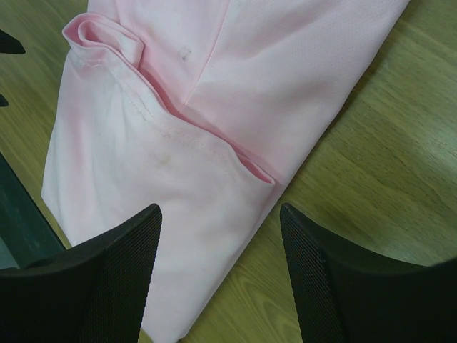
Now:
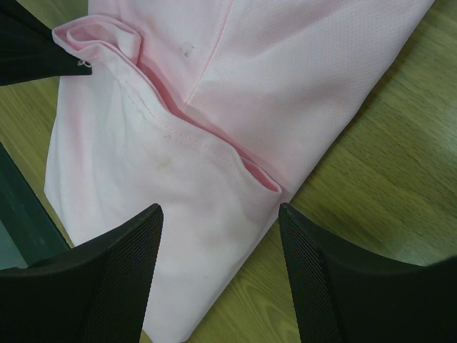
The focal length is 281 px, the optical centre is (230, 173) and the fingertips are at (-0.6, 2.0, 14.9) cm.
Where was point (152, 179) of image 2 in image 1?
[152, 177]
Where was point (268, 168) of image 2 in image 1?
[261, 162]
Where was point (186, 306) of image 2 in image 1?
[185, 302]
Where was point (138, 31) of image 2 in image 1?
[139, 37]
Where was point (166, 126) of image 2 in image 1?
[164, 125]
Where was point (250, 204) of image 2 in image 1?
[246, 196]
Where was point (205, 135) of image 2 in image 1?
[202, 133]
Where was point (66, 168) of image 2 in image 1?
[66, 171]
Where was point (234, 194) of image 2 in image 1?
[230, 188]
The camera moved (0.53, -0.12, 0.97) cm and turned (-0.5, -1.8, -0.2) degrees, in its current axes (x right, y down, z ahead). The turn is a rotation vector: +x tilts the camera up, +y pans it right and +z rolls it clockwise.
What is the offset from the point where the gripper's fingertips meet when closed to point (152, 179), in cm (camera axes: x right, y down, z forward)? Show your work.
Match in image 1: (152, 177)
Lens distortion: small
Corrected for the turn = (152, 177) rotated by (0.5, 1.8, 0.2) degrees = (161, 174)
Disparity in x = 161 − 152 = 9 px, too small to triangulate
Depth by eye ≈ 20.8 cm
Right of the camera = (x − centre x) × depth / focal length = (152 − 230) × 20.8 / 281 = -5.8 cm
Down from the camera = (y − centre y) × depth / focal length = (179 − 173) × 20.8 / 281 = 0.4 cm
From the fingertips = (right, down, depth) − fingertips = (-5.8, 0.4, 20.8) − (-0.6, 2.0, 14.9) = (-5.2, -1.6, 5.9) cm
Would closing now pinch that exact spot? no
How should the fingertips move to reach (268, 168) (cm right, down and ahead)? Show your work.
Match in image 1: (261, 162)
Lens distortion: small
Corrected for the turn = (261, 162) rotated by (0.5, 1.8, 0.2) degrees = (270, 160)
Disparity in y = 160 − 168 = -8 px, too small to triangulate
Depth by eye ≈ 17.4 cm
Right of the camera = (x − centre x) × depth / focal length = (268 − 230) × 17.4 / 281 = 2.4 cm
Down from the camera = (y − centre y) × depth / focal length = (168 − 173) × 17.4 / 281 = -0.3 cm
From the fingertips = (right, down, depth) − fingertips = (2.4, -0.3, 17.4) − (-0.6, 2.0, 14.9) = (3.0, -2.3, 2.5) cm
Would closing now pinch that exact spot? no
